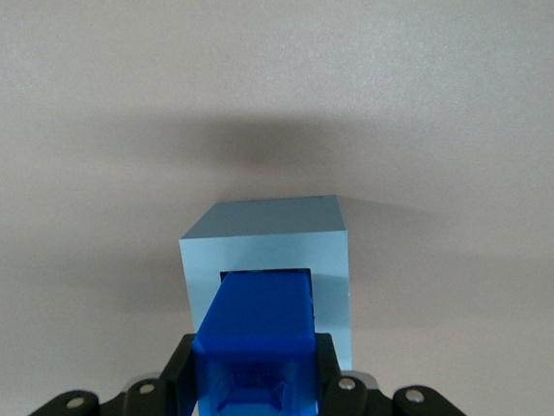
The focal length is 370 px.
The depth of point [207, 342] is 14.0 centimeters.
The scene depth at point [247, 280] is 19.6 centimeters.
The camera is separated from point [384, 16] by 23.5 centimeters.
The estimated depth of point [519, 399] from the camera is 29.8 centimeters.
A straight line from point [519, 399] to point [427, 6] would be 31.1 centimeters long.
